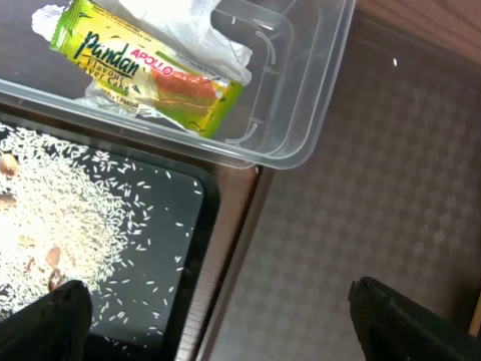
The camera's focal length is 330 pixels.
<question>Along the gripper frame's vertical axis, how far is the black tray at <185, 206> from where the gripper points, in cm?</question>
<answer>7.5 down</answer>
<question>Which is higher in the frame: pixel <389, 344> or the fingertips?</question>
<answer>the fingertips</answer>
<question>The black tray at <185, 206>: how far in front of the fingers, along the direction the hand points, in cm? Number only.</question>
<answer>17.9</answer>
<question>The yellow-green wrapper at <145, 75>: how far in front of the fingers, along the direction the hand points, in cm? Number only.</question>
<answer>18.6</answer>
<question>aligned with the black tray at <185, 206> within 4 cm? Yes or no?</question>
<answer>no</answer>
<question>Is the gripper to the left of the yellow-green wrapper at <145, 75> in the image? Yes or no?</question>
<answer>no</answer>
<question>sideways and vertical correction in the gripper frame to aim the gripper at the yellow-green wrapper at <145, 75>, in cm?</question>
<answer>5.5 to the left, 3.5 up</answer>
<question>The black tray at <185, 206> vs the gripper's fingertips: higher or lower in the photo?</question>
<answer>higher</answer>
